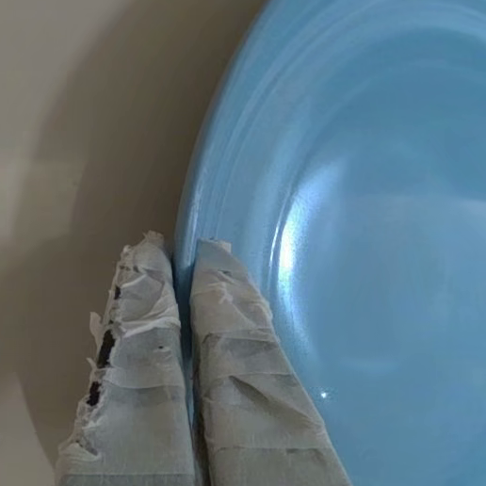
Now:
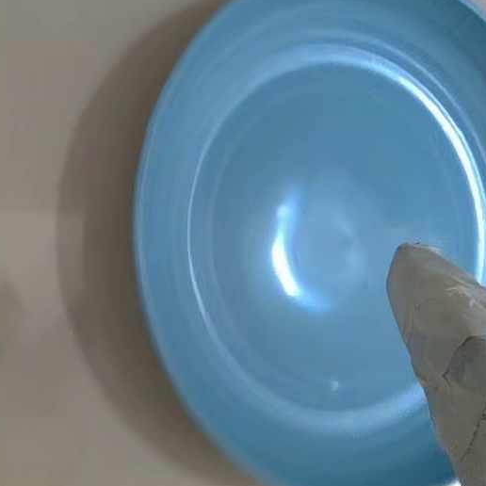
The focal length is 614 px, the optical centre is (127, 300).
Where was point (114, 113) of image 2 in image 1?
[151, 137]
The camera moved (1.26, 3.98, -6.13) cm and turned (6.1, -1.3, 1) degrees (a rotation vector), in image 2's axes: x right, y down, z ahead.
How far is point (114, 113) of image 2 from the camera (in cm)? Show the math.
Same point in image 1: (151, 137)
Lens distortion: small
Without the rotation = (151, 137) rotated by (-6.1, 1.3, -1) degrees = (162, 205)
Disparity in y = 205 - 113 = 92 px
Pixels from centre = 205 - 300 = -95 px
Depth = (focal length * move down - pixels from centre * move ahead) / disparity = (614 * 3.98 - (-95) * (-6.13)) / 92 = (2443.72 - 582.35) / 92 = 1861.37 / 92 = 20.2 cm
